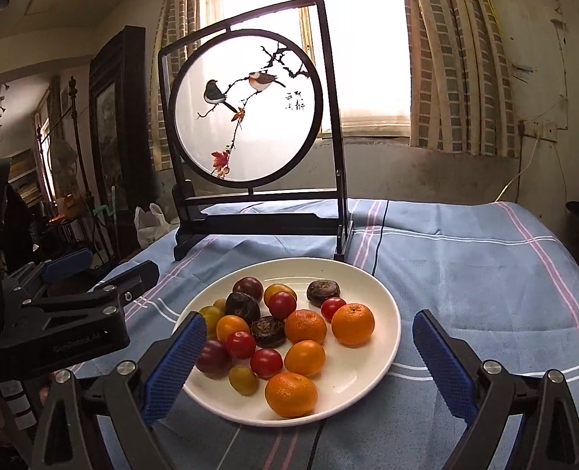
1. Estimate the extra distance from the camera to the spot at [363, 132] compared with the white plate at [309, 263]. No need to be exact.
62 cm
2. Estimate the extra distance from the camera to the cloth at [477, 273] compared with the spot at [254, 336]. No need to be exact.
5 cm
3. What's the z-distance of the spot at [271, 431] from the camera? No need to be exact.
18 cm
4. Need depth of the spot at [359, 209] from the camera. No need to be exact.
57 cm
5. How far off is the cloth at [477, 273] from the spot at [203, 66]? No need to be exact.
59 cm
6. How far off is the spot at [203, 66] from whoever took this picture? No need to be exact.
39 cm
